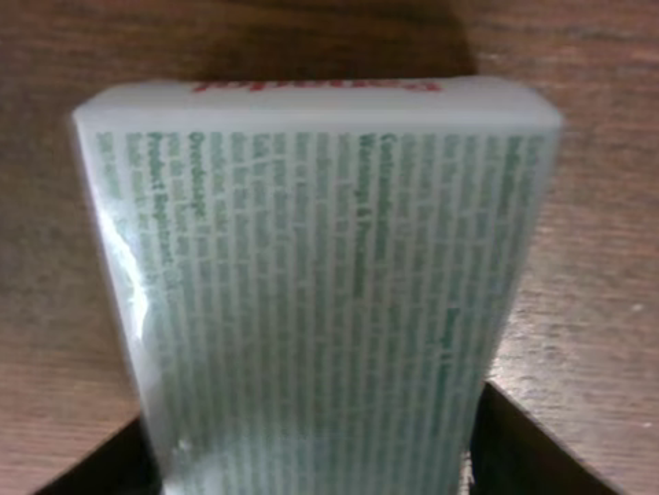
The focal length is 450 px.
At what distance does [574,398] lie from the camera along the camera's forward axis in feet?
0.33

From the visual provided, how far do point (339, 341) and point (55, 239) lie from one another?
0.06m

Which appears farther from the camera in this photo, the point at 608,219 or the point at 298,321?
the point at 608,219

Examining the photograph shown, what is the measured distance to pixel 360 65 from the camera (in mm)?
68

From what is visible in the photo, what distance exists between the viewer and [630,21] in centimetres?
6.7

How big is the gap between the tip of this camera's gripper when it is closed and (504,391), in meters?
0.04

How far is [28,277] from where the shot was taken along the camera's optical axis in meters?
0.08

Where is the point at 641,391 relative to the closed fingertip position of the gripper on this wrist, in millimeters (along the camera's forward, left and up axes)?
(4, -72, 3)

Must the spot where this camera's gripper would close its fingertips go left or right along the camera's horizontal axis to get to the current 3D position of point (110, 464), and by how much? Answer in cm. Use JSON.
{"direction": "left", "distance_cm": 2.7}

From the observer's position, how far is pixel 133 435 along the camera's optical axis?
0.229 feet

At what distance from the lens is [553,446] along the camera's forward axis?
6.8cm

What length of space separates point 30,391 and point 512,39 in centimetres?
11.5

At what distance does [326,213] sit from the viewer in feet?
0.18

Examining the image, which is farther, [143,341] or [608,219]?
[608,219]

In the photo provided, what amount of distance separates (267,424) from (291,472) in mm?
12

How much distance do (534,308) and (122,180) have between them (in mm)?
77

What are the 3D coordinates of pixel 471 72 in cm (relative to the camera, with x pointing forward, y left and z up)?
(6.9, -2.2, 2.7)

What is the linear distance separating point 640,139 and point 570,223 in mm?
17

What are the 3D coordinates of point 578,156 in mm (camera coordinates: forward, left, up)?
(76, -42, 15)

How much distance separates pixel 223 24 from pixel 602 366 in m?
0.10

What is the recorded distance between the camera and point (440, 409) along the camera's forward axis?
7.0 centimetres

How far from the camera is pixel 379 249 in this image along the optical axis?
0.186 feet

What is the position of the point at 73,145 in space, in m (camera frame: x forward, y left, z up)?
(0.072, 0.043, 0.017)

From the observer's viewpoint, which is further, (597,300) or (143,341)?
(597,300)
